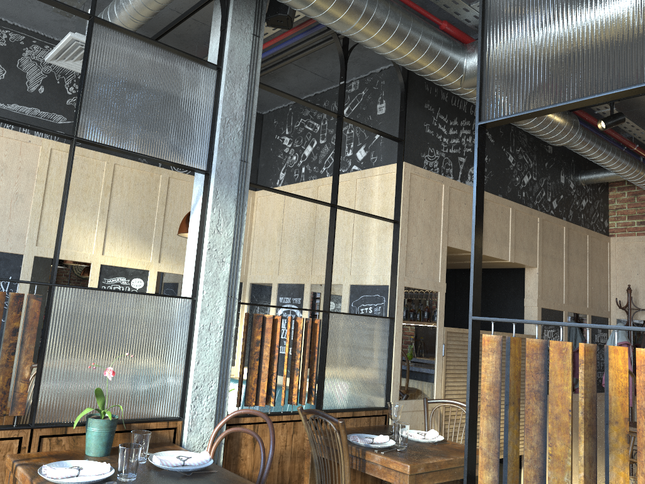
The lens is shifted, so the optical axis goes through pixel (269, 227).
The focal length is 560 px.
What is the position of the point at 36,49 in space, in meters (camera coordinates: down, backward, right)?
(-1.34, -4.17, -1.76)

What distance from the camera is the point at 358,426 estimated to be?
11.5ft

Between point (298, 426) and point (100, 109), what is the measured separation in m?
2.05

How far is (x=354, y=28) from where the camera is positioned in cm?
293

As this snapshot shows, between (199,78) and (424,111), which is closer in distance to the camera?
(199,78)

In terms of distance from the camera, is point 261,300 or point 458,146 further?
point 261,300

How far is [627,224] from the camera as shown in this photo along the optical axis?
597 cm

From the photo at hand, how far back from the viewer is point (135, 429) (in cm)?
259

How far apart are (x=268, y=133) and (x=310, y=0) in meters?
2.66

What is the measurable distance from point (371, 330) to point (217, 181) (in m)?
1.53

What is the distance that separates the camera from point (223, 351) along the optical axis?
9.43 ft

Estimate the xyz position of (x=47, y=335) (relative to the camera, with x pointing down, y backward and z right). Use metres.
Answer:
(0.46, -2.38, -0.95)

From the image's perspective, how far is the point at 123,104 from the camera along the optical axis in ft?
8.85

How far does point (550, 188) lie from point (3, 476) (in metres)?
5.06

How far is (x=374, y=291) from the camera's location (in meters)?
3.97

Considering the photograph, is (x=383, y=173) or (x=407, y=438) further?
(x=383, y=173)

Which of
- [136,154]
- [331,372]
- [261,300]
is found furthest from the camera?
[261,300]

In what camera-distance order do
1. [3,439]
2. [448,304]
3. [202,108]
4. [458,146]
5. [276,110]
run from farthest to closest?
[448,304], [276,110], [458,146], [202,108], [3,439]

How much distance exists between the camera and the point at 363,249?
13.5 feet

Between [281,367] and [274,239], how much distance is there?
1.12 m

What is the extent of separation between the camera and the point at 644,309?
18.2ft

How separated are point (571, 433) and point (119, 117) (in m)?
2.23

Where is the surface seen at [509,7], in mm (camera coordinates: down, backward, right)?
(-757, -1913, 826)
